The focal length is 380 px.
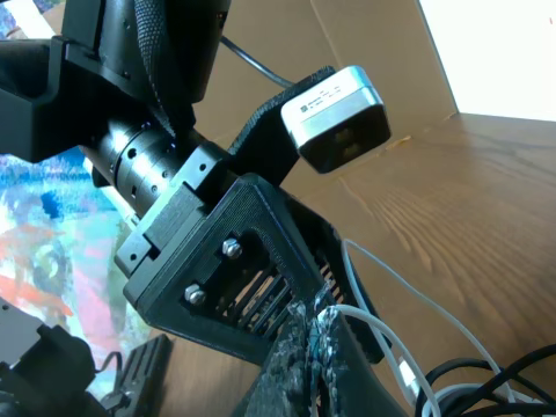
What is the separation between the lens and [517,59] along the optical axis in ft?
2.047

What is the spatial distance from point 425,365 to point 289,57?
2.334 feet

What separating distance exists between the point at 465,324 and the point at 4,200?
3.229 ft

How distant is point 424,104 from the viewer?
0.891 m

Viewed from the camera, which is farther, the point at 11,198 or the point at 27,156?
the point at 11,198

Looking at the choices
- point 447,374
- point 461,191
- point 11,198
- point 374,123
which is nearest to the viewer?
point 374,123

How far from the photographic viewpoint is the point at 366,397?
59 mm

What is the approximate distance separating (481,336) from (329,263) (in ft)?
0.686

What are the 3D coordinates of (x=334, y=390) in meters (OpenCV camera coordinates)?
(0.009, 0.030, 0.061)

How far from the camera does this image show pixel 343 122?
0.159 m

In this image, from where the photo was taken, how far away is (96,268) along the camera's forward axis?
962 millimetres

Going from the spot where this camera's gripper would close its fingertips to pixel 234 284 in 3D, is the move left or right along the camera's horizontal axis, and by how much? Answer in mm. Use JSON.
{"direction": "left", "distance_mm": 23}

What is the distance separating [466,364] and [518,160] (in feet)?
1.268

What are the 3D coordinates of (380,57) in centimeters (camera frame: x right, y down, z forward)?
(23.8, -35.1, 85.2)

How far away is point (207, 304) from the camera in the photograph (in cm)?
13.6

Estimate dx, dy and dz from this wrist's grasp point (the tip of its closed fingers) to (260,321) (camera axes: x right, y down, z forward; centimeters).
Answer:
(-1.3, 0.6, 4.0)

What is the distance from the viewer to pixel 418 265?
1.495 ft

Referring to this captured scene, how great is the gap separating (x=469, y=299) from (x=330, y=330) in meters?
0.349

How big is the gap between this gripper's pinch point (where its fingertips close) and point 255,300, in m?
0.046

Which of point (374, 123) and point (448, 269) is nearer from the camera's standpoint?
point (374, 123)

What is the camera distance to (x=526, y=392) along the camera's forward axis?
262 millimetres

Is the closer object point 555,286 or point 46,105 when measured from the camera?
point 46,105

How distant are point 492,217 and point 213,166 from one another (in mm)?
438

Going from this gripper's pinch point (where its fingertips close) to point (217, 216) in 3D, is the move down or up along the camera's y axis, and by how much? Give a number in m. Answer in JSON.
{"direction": "up", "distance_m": 0.032}

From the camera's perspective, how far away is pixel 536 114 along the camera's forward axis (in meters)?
0.641

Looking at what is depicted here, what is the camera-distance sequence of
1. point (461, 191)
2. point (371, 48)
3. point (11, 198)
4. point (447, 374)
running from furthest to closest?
point (11, 198), point (371, 48), point (461, 191), point (447, 374)

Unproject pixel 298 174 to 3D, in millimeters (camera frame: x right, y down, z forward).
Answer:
(51, -83, 910)
